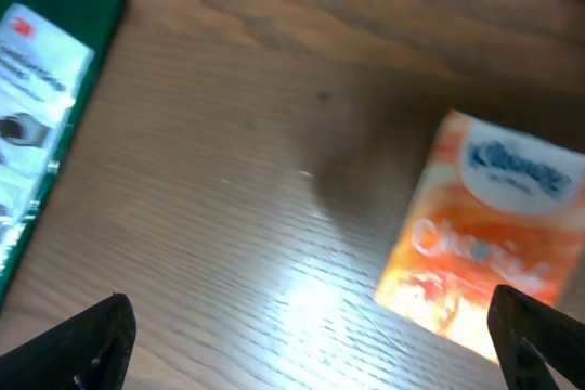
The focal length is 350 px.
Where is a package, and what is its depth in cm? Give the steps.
Position in the image: (516, 195)
Endpoints: (445, 336), (539, 140)
Apparent size = sqrt((539 - 445)^2 + (336 - 140)^2) = 217 px
Actual size ≈ 7.1 cm
Depth = focal length * actual size / apparent size = 350 * 7.1 / 217 = 11.5 cm
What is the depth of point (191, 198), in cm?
18.2
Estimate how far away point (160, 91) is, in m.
0.183
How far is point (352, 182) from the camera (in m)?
0.154
